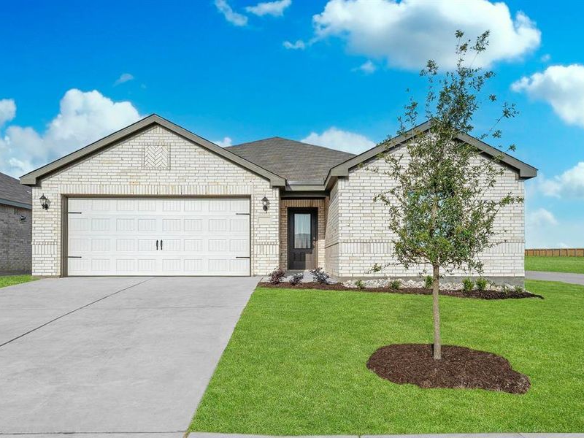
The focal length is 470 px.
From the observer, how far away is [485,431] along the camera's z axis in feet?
15.1

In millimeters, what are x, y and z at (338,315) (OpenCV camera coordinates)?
(944, 1974, 9666)

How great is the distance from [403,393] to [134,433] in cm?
302

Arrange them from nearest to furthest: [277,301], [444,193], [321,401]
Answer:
[321,401] → [444,193] → [277,301]

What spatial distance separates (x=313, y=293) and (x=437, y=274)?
5.93 meters

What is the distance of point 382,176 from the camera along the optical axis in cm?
1515

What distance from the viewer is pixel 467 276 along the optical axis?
589 inches

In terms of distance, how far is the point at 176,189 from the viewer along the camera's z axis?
1630 cm

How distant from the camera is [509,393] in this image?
225 inches

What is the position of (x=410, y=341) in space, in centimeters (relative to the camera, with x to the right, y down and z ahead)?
(198, 204, 795)

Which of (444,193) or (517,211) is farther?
(517,211)

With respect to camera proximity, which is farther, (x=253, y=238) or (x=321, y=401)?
(x=253, y=238)

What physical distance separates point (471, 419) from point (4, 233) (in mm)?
23182

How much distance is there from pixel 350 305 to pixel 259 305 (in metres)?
2.10

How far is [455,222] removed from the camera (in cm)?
651

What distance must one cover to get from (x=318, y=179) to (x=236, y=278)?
580cm

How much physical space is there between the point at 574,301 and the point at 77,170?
1595cm

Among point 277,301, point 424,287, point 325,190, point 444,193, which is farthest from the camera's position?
point 325,190

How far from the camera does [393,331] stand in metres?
8.55

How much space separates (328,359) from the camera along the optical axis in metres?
6.84

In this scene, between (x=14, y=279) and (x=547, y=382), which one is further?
(x=14, y=279)

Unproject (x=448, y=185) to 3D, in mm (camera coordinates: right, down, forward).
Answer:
(2175, -462, 6625)

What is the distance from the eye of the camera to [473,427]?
468 cm
